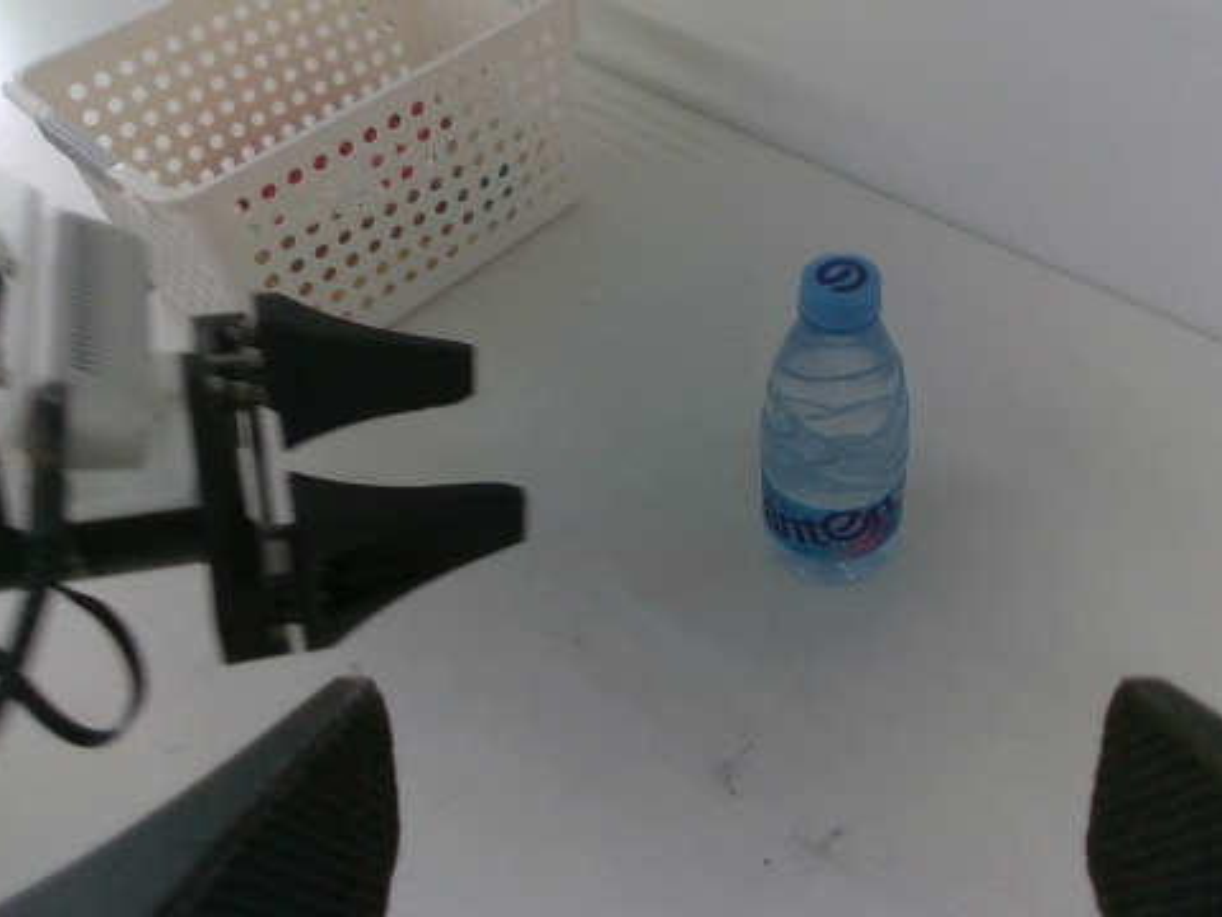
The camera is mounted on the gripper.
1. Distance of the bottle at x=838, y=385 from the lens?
Around 0.447 m.
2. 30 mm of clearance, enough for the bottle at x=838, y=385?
No.
